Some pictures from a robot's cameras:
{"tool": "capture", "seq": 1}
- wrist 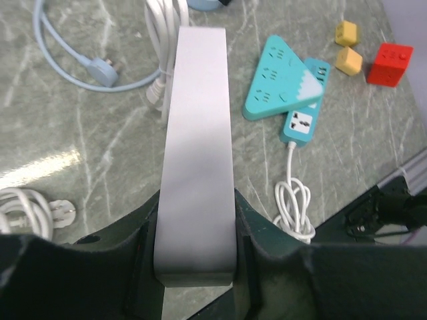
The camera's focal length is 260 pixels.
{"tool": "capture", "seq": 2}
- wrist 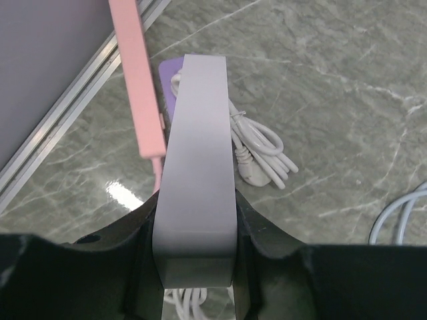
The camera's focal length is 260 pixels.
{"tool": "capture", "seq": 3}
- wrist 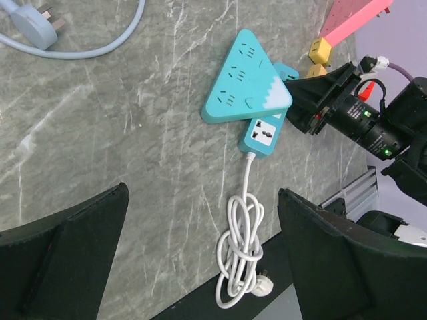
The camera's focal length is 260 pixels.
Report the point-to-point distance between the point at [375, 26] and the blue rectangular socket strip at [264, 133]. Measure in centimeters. Approximately 46.8 centimetres.
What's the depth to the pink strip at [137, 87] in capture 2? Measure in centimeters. Approximately 26.6 centimetres.
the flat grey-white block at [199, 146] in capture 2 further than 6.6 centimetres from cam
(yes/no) Yes.
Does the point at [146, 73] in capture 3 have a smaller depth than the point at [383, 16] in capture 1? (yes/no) Yes.
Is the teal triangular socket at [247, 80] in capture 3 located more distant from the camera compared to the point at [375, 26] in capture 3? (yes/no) No.
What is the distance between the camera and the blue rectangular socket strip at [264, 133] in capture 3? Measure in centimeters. Approximately 40.5 centimetres.
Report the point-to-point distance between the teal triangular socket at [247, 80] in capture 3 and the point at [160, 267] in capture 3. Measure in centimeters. Approximately 28.9 centimetres.
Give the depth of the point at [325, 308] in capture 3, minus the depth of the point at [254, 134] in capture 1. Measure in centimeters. -36.4 centimetres.
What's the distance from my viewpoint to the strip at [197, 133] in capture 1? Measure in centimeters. Approximately 13.0 centimetres.
